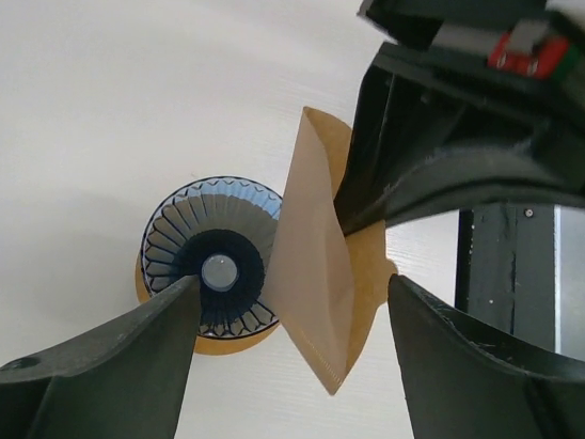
What's the camera's distance to the dripper at (184, 233)?
[1] 7.2 inches [2] 10.4 inches [3] 15.2 inches
-> 2
camera to point (161, 85) distance pls
[1] 1.9 inches [2] 8.5 inches [3] 17.8 inches [4] 4.0 inches
-> 3
Guess how far point (477, 223) is from the lens.
[1] 36.3 inches [2] 66.2 inches [3] 10.9 inches [4] 19.8 inches
-> 4
Is the gap between the camera and point (221, 406) smaller than 30 inches?
[1] Yes [2] No
-> 1
Along the viewing direction, how far away is point (193, 404)?
[1] 23.5 inches [2] 14.8 inches [3] 9.4 inches [4] 5.9 inches
-> 2
